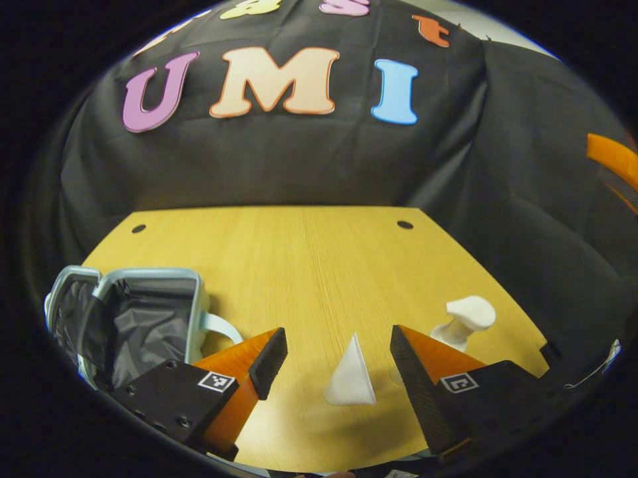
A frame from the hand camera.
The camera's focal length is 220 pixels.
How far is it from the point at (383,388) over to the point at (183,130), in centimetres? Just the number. 76.4
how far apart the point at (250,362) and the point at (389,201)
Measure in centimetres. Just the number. 71.2
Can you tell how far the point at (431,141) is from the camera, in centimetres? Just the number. 57.8
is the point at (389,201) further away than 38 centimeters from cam Yes.
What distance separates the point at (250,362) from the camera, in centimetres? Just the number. 9.0
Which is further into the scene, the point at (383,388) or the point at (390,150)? point at (390,150)
